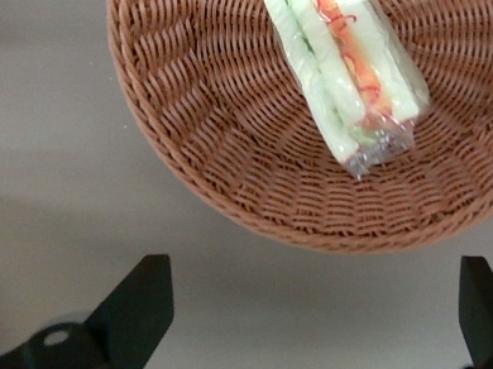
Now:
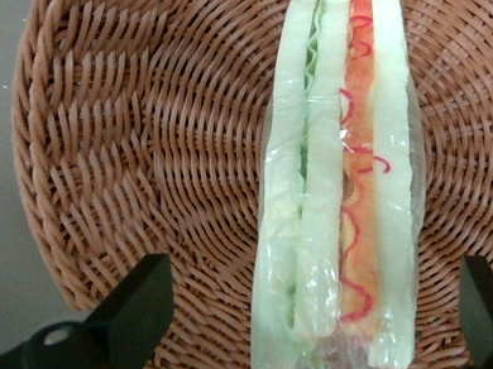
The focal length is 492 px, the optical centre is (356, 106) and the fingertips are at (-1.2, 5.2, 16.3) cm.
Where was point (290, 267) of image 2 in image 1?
[328, 99]
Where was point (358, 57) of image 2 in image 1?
out of view
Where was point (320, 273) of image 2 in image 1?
[345, 91]
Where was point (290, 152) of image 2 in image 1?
[297, 43]
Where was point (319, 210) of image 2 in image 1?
[328, 62]
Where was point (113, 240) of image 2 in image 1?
[241, 175]
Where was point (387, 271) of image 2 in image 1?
[379, 68]
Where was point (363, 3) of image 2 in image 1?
out of view
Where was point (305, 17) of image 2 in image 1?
out of view
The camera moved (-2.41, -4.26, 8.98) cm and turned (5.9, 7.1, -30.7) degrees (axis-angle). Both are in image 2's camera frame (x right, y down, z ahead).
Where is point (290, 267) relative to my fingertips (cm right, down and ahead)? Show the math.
Same point in image 1: (328, 99)
Lens distortion: small
Without the rotation = (328, 99) rotated by (-5.9, -7.1, 30.7) degrees = (263, 118)
Disparity in y = 118 - 267 = -149 px
Pixels from centre = 118 - 106 = 12 px
Depth = (focal length · move down - pixels from centre · move ahead) / disparity = (492 · (-4.26) - 12 · 8.98) / (-149) = (-2095.92 - 107.76) / (-149) = -2203.68 / (-149) = 14.8 cm
Right of the camera = (x - centre x) · depth / focal length = (290 - 356) · 14.8 / 492 = -2.0 cm
Down from the camera = (y - centre y) · depth / focal length = (267 - 106) · 14.8 / 492 = 4.8 cm
Offset = (right, down, depth) - fingertips = (-2.0, 4.8, 14.8) - (-1.2, 5.2, 16.3) = (-0.8, -0.4, -1.5) cm
Would the fingertips close on that exact spot? yes
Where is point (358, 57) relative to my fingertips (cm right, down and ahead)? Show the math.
Same point in image 1: out of view, so can't triangulate
Depth ≈ 18.1 cm
Right of the camera = (x - centre x) · depth / focal length = (358 - 356) · 18.1 / 492 = 0.1 cm
Down from the camera = (y - centre y) · depth / focal length = (57 - 106) · 18.1 / 492 = -1.8 cm
Offset = (right, down, depth) - fingertips = (0.1, -1.8, 18.1) - (-1.2, 5.2, 16.3) = (1.3, -7.0, 1.8) cm
Would the fingertips close on that exact spot? no
